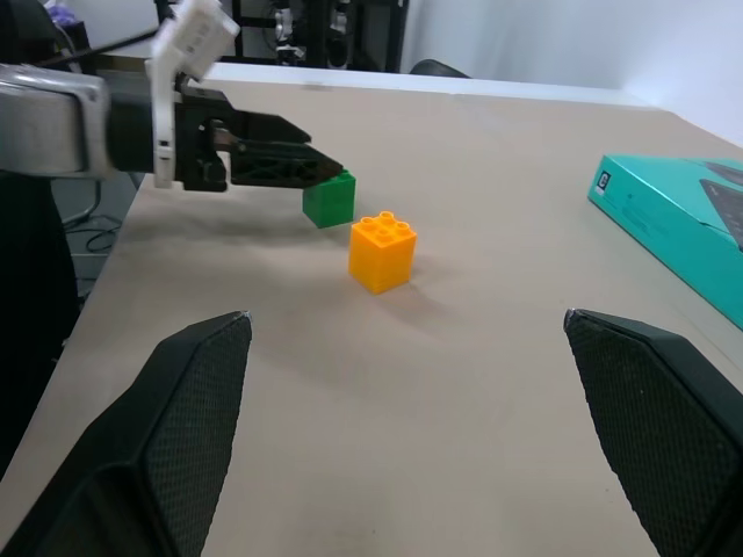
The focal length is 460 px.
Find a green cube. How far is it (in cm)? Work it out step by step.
Position in the image: (329, 200)
Edges: (303, 199), (353, 199)
Size in pixels = 353 - 303 = 50 px
Real size ~ 3.8 cm
Distance from the camera = focal length * real size / size in pixels = 460 * 3.8 / 50 = 35.0 cm
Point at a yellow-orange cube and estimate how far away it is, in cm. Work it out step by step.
Position in the image: (383, 240)
Edges: (376, 293), (386, 211)
Size in pixels = sqrt((386 - 376)**2 + (293 - 211)**2) = 83 px
Real size ~ 5.2 cm
Distance from the camera = focal length * real size / size in pixels = 460 * 5.2 / 83 = 28.8 cm
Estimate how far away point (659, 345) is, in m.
0.073
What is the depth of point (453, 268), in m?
0.323
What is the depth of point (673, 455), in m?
0.067
